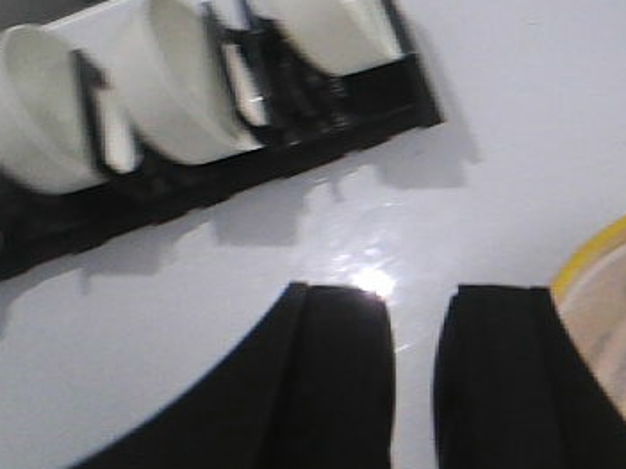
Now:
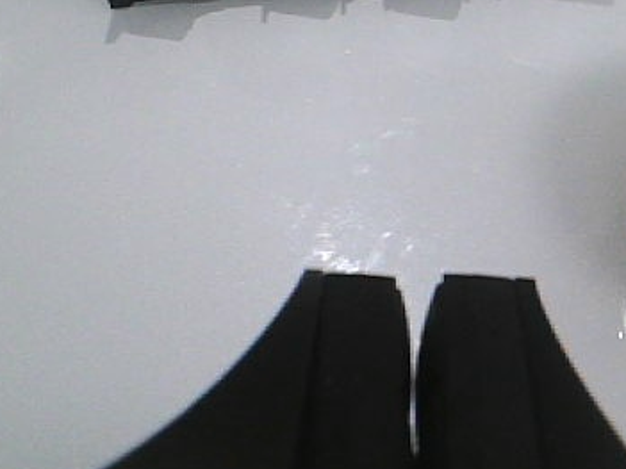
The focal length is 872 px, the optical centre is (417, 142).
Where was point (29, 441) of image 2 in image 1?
out of view
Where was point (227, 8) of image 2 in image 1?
[36, 285]
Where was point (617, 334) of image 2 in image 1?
out of view
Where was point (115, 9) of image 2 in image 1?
out of view
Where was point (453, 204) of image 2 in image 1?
out of view
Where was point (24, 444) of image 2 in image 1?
out of view
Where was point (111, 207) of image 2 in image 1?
out of view
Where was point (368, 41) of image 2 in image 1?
[203, 302]
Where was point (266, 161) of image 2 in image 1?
out of view
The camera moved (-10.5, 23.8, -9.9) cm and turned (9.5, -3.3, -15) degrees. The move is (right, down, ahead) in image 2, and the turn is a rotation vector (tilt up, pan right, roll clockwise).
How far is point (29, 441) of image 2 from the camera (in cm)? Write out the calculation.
Same point in image 1: out of view, so can't triangulate
Depth by eye ≈ 46.6 cm
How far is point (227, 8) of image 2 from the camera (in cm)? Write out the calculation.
Same point in image 1: (36, 285)
Lens distortion: small
Without the rotation = (36, 285) rotated by (-9.5, 3.3, 15) degrees = (40, 332)
Shift in y = 332 - 8 = 324 px
Pixels from centre = 332 - 142 = 190 px
Depth = (focal length · move down - pixels from centre · move ahead) / shift = (872 · 23.8 - 190 · (-9.9)) / 324 = (20753.6 - (-1881)) / 324 = 22634.6 / 324 = 69.9 cm
